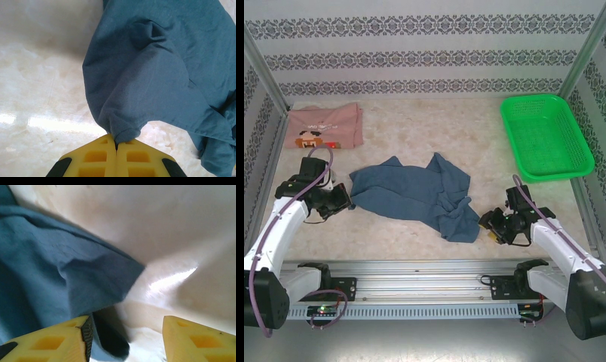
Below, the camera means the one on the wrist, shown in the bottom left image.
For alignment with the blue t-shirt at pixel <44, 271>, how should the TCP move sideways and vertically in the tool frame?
6.3 cm left and 0.7 cm up.

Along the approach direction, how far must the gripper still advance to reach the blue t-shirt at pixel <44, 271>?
4.5 cm.

